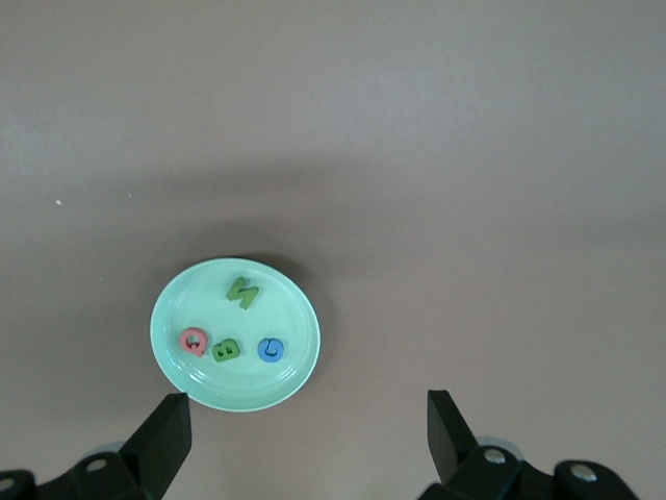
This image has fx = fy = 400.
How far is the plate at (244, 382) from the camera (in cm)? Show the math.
True size: about 19.8 cm
Edge pixels: (150, 334), (319, 334)
Apparent size = 319 - 150 = 169 px
Distance = focal length * true size / apparent size = 400 * 19.8 / 169 = 46.9 cm
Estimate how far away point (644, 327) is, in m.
0.498
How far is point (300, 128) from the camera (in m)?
0.432
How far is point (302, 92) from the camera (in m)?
0.422
